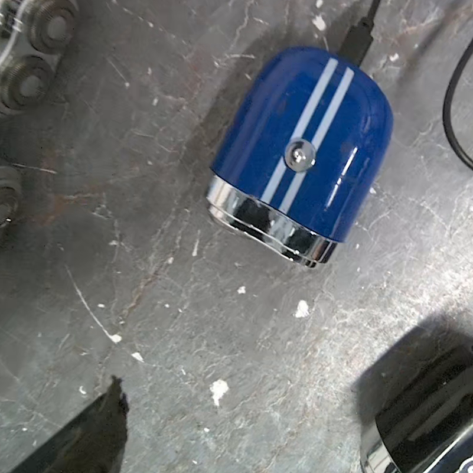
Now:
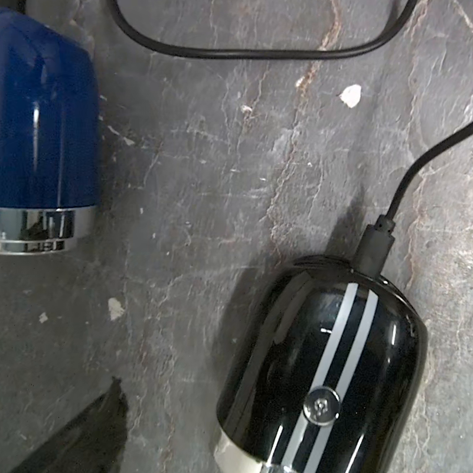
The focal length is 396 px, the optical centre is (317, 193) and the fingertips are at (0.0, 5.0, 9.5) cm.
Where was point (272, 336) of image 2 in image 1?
[446, 399]
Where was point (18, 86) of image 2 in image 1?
[352, 141]
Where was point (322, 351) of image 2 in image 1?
out of view
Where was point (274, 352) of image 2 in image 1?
[452, 416]
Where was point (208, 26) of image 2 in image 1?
out of view
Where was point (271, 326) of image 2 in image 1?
[449, 392]
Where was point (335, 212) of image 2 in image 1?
out of view
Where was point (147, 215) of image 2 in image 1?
[360, 252]
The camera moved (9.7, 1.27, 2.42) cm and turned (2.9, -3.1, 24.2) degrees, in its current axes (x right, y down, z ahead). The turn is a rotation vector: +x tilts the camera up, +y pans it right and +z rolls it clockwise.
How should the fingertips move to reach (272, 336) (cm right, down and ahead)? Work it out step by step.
In image 1: (446, 399)
Lens distortion: small
Without the rotation = (446, 399) rotated by (-2.9, 3.1, -24.2) degrees = (555, 350)
Parallax in x = 555 - 272 = 283 px
Pixels from centre = 555 - 317 = 238 px
Depth = (focal length * move right - pixels from centre * move ahead) / parallax = (396 * 9.7 - 238 * 2.42) / 283 = (3841.2 - 575.96) / 283 = 3265.24 / 283 = 11.5 cm
Right of the camera: about -1.3 cm
Down from the camera: about 3.9 cm
Offset = (right, down, depth) - fingertips = (-1.3, 3.9, 11.5) - (0.0, 5.0, 9.5) = (-1.3, -1.1, 2.0) cm
Between the fingers? no
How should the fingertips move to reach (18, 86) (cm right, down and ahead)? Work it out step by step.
In image 1: (352, 141)
Lens distortion: small
Without the rotation = (352, 141) rotated by (-2.9, 3.1, -24.2) degrees = (353, 146)
Parallax in x = 353 - 18 = 335 px
Pixels from centre = 353 - 317 = 36 px
Depth = (focal length * move right - pixels from centre * move ahead) / parallax = (396 * 9.7 - 36 * 2.42) / 335 = (3841.2 - 87.12) / 335 = 3754.08 / 335 = 11.2 cm
Right of the camera: about -8.5 cm
Down from the camera: about -2.8 cm
Offset = (right, down, depth) - fingertips = (-8.5, -2.8, 11.2) - (0.0, 5.0, 9.5) = (-8.5, -7.8, 1.7) cm
Between the fingers? no
